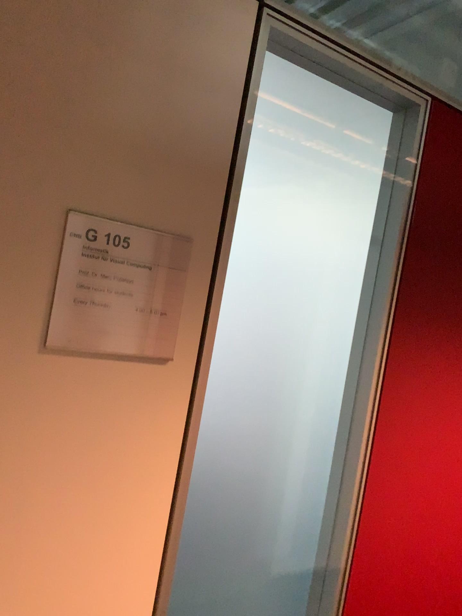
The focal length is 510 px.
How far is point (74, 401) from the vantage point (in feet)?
2.67

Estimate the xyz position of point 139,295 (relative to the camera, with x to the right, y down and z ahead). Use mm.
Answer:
(-149, -9, 849)

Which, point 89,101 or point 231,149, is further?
point 231,149

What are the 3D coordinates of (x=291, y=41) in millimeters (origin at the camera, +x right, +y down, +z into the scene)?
(118, -502, 992)

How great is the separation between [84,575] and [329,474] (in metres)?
0.60

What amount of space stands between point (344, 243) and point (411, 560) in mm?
817

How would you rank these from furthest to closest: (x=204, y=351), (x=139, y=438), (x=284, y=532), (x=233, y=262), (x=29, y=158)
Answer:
(x=233, y=262) > (x=284, y=532) > (x=204, y=351) > (x=139, y=438) > (x=29, y=158)

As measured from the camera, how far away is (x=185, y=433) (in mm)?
900

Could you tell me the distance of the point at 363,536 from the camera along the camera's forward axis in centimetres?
120

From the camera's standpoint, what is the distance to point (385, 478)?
1219mm

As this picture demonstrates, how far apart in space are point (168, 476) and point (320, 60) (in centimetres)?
85

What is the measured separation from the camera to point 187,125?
875 mm

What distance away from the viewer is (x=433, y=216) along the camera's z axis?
1.22m

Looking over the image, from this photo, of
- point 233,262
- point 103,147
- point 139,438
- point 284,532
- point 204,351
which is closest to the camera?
point 103,147

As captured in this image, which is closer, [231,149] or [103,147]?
[103,147]

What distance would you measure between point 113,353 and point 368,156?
0.79 meters

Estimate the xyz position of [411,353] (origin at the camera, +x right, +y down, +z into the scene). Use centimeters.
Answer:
(44, 13, 124)

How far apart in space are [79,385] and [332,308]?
2.07 ft

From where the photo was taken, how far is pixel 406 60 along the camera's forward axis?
129 inches

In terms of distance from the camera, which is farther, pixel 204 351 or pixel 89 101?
pixel 204 351

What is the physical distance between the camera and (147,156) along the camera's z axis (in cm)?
84

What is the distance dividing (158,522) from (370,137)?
3.15ft

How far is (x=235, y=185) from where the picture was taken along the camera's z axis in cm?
93
